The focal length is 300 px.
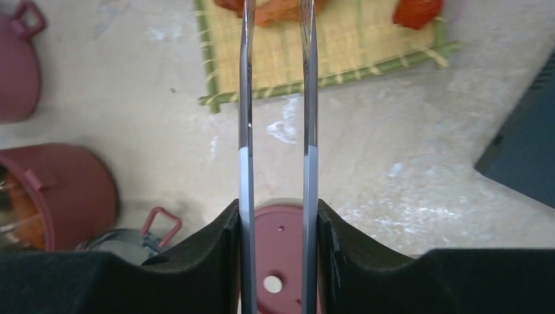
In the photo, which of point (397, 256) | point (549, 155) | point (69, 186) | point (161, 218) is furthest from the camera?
point (161, 218)

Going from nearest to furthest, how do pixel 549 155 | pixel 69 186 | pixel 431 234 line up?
1. pixel 549 155
2. pixel 431 234
3. pixel 69 186

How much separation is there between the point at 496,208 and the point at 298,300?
0.710 feet

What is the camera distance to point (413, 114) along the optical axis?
25.6 cm

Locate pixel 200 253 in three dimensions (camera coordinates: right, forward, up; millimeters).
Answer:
(-21, 81, -27)

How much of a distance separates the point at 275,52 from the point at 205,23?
7.6cm

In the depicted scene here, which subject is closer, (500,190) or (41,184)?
(500,190)

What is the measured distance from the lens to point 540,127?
0.682 ft

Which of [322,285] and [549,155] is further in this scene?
[549,155]

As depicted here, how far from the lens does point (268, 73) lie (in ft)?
0.92

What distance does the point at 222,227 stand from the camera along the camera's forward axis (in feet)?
0.34

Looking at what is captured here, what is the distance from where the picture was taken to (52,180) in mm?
299

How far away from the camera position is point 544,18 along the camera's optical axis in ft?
0.71

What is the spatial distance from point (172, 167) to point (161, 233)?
89 millimetres

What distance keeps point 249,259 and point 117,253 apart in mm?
285

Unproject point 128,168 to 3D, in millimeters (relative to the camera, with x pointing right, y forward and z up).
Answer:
(-185, 369, -14)

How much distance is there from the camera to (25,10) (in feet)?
1.19

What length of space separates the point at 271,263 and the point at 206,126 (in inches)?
6.60

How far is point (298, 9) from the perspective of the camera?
240mm

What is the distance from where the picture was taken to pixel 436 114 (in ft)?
0.82

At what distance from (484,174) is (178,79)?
0.30 metres

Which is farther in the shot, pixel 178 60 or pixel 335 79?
pixel 178 60

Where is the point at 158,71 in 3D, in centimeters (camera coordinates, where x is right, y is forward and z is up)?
(-13.1, 32.8, 9.4)
